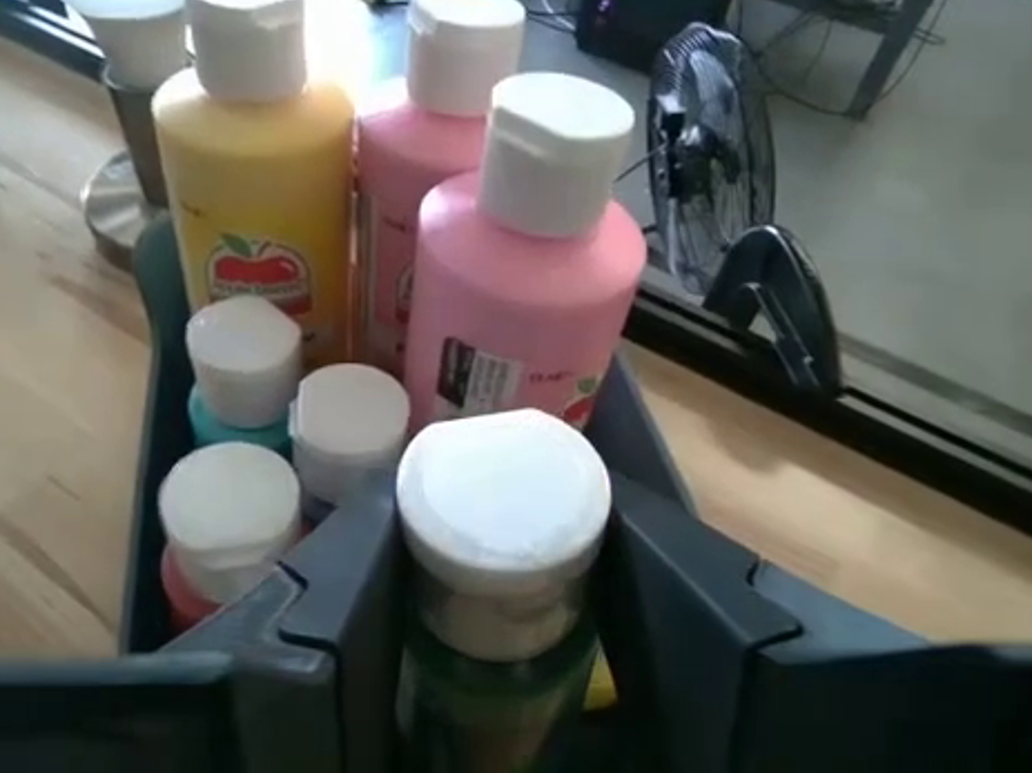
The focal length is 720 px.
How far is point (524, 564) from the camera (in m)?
0.084
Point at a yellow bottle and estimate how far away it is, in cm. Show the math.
Location: (255, 125)
Opposite edges: (164, 166), (351, 171)
Size in pixels = √((351 − 164)² + (171 − 166)²) = 187 px
True size ≈ 4.6 cm
Depth = focal length × true size / size in pixels = 720 × 4.6 / 187 = 17.7 cm
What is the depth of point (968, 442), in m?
0.285
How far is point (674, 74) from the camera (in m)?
1.436
